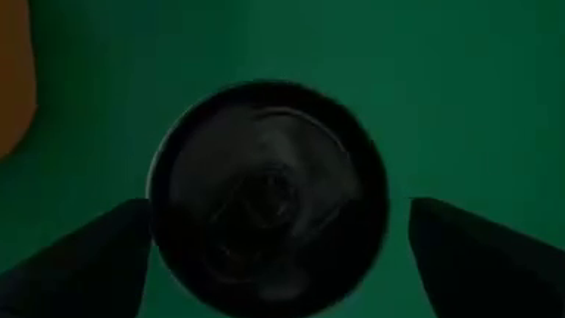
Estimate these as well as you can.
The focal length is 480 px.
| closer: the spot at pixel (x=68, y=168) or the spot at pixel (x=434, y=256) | The spot at pixel (x=434, y=256). |
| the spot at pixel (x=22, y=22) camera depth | 0.208 m. |
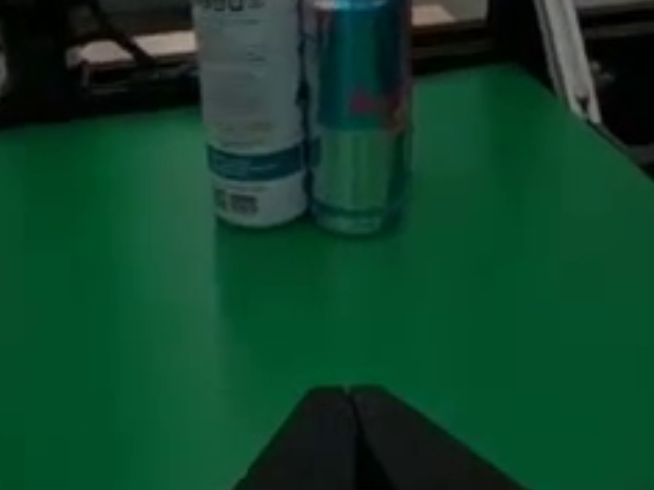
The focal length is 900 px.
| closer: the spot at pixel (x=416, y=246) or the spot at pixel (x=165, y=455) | The spot at pixel (x=165, y=455). |
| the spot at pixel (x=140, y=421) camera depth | 0.372 m. |
